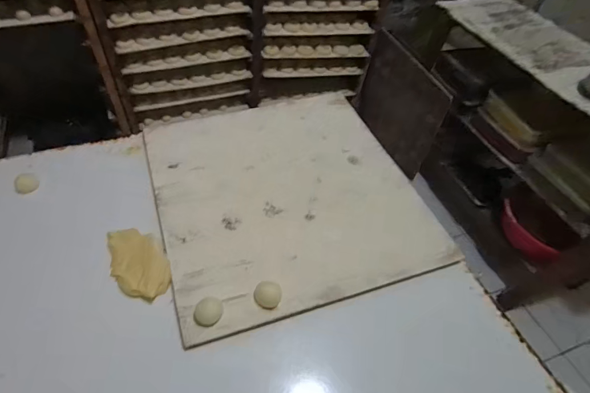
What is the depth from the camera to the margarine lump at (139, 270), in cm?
67.8
